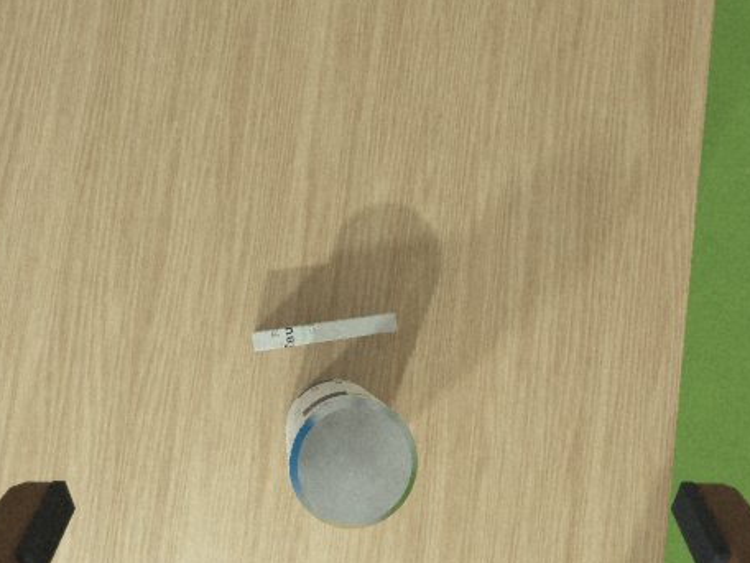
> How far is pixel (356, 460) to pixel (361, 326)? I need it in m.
About 0.104 metres.
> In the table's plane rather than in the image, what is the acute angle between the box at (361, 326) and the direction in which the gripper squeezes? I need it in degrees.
About 8 deg.
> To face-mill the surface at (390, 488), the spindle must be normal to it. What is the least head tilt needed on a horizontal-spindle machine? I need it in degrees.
About 90 deg.
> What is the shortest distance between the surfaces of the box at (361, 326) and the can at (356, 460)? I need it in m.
About 0.027 metres.
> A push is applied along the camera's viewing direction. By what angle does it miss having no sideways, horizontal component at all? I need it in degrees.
About 9 deg.
